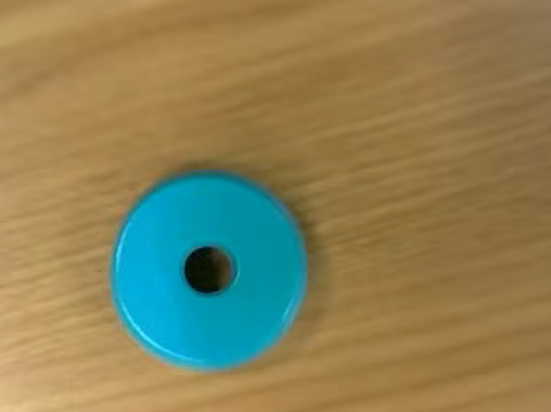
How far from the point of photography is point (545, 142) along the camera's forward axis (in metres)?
0.23

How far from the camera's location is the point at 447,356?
8.53 inches

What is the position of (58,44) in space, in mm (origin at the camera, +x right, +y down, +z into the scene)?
(-76, -57, 214)

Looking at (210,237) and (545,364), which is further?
(545,364)

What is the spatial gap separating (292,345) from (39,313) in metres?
0.09

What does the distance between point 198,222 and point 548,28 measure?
0.14 metres

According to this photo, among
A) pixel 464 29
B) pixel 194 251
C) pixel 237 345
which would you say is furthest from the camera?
pixel 464 29

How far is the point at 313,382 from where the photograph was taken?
21.0 cm

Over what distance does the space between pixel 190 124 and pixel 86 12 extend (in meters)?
0.05

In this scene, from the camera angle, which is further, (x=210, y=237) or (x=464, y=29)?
(x=464, y=29)

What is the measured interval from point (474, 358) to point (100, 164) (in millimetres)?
143

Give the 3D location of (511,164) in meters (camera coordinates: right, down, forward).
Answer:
(0.080, -0.014, 0.227)

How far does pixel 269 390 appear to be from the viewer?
0.684ft

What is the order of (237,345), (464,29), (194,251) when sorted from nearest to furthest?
1. (237,345)
2. (194,251)
3. (464,29)

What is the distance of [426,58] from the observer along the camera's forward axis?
0.23 m

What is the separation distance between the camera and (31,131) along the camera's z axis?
0.688 feet

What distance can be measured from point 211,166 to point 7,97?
0.247 feet

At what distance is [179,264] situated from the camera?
190 mm

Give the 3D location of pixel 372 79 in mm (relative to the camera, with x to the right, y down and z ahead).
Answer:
(33, -43, 225)

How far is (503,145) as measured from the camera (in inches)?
8.95

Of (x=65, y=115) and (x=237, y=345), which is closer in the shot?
(x=237, y=345)

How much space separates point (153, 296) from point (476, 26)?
146 millimetres

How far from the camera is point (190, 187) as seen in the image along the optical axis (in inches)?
7.61
